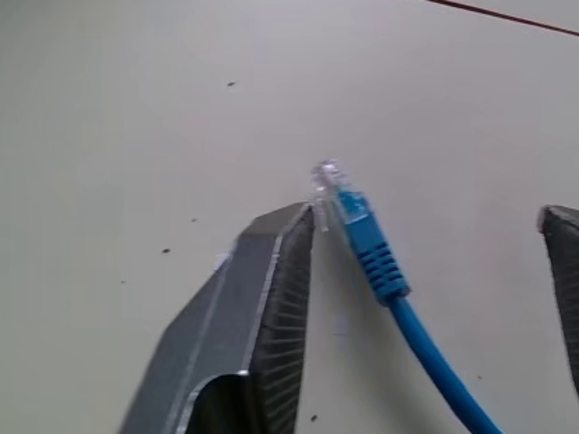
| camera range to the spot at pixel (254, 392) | 2.5 inches. |
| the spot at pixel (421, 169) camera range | 5.8 inches. |
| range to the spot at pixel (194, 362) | 2.5 inches. |
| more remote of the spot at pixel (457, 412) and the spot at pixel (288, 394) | The spot at pixel (457, 412). |
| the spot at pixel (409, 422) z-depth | 4.6 inches. |
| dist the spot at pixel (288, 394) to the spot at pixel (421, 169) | 3.6 inches. |
